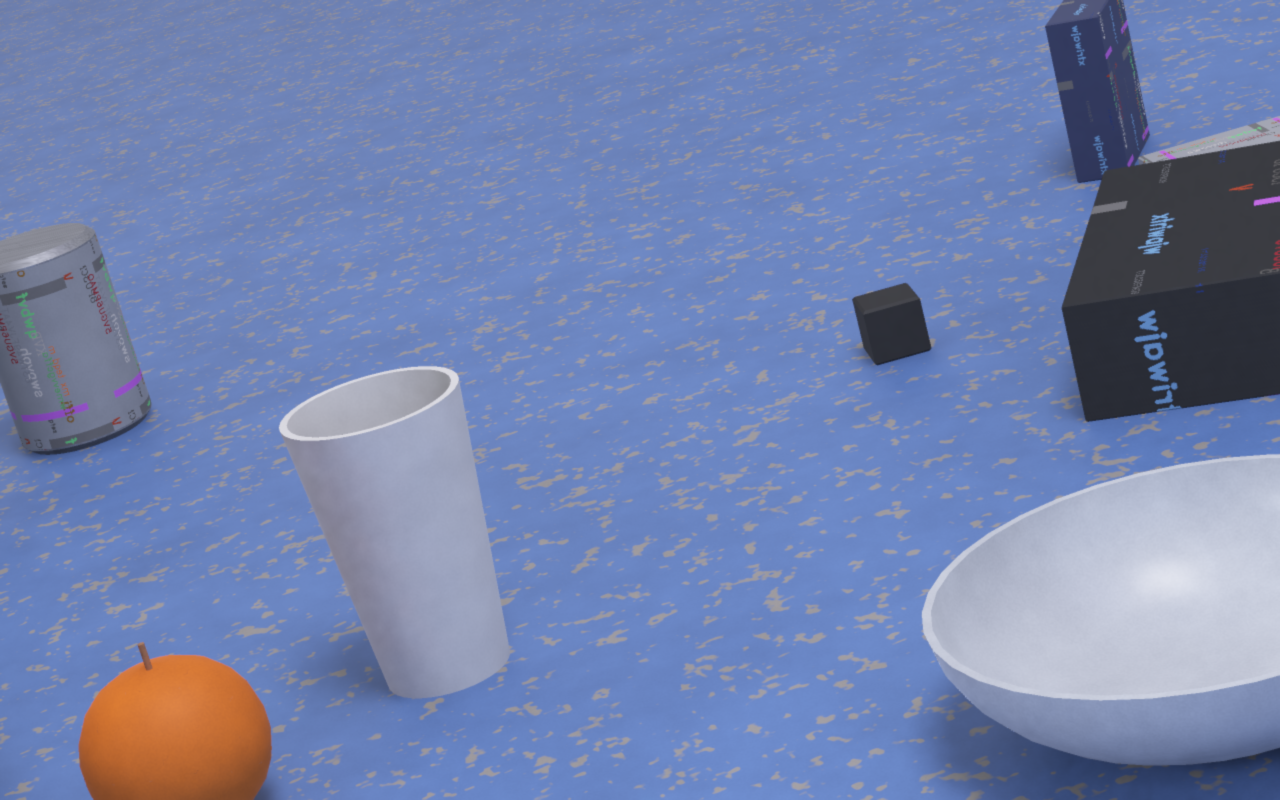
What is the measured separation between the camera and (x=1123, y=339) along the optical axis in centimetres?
114.3

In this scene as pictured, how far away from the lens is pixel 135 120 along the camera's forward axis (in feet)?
7.82

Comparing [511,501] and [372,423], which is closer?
[372,423]

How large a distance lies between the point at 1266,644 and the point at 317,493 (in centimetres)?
35.4

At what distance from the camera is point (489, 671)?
106.8 centimetres

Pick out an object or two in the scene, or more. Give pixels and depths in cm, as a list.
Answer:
- block (891, 323): 128.9 cm
- can (65, 343): 147.3 cm

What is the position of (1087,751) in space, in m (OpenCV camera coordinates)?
(0.137, 0.107, 0.842)

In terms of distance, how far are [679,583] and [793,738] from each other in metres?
0.17

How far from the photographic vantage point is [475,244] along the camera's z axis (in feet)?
5.56

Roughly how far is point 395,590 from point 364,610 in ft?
0.07

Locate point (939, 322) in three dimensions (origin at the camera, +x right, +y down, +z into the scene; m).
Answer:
(0.145, -0.037, 1.332)

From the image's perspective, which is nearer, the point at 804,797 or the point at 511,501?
the point at 804,797

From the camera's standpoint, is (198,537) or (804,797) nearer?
(804,797)

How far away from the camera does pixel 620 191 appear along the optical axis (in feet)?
5.67

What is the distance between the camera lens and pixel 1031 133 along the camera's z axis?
5.286ft

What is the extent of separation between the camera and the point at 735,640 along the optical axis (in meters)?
1.04

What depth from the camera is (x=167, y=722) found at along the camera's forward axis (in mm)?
968

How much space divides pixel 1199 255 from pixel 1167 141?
37.8 centimetres
